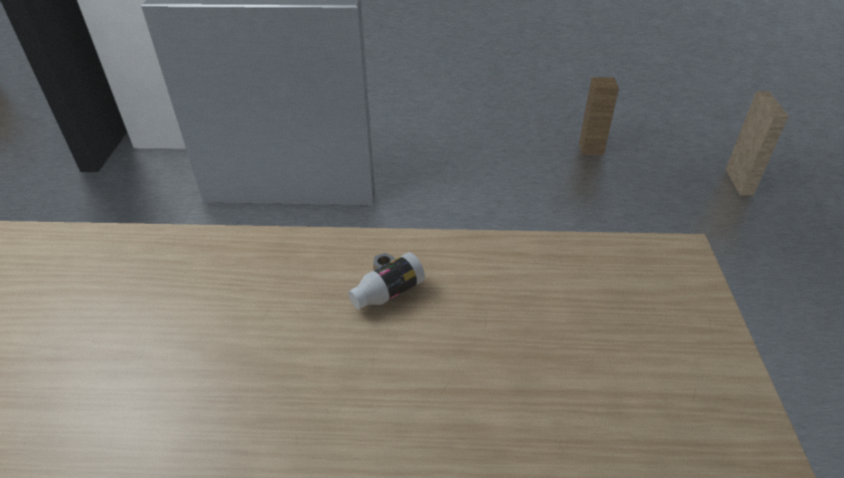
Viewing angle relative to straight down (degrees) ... 48°
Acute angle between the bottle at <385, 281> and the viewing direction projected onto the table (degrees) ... 53°
